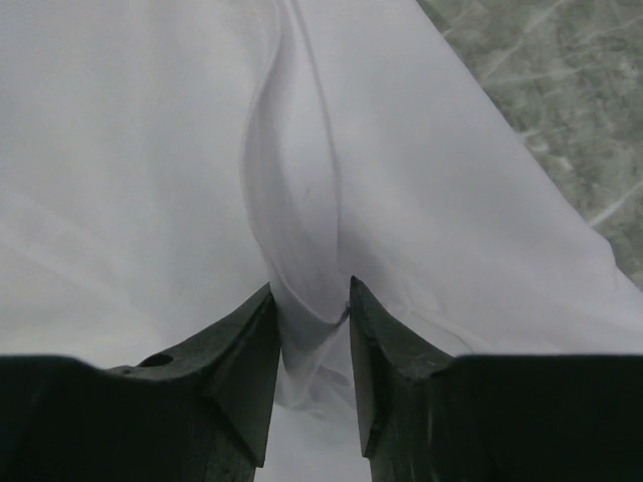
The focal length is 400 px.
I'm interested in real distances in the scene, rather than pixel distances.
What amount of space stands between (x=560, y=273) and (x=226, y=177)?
0.492ft

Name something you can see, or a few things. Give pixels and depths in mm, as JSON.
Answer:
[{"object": "white t-shirt", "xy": [131, 151], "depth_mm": 138}]

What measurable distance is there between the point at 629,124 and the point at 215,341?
0.191m

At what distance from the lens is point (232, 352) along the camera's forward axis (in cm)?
8.0

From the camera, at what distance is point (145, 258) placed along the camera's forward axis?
5.85 inches

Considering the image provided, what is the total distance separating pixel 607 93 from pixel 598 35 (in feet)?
0.078

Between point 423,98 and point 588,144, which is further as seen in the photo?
point 588,144

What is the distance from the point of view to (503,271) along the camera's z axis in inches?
6.83

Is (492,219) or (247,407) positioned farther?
(492,219)

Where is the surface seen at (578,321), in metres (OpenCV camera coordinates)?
(0.116, 0.039, 0.182)

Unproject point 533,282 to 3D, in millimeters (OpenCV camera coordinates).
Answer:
(92, 20, 176)

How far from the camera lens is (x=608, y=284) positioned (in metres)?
0.180

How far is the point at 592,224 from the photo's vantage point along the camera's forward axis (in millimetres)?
181

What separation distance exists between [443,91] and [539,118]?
4.6 centimetres

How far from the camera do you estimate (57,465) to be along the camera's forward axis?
34 millimetres

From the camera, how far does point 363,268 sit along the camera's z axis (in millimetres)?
161

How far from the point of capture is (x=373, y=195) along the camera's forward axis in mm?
155

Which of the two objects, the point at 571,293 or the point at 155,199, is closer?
the point at 155,199
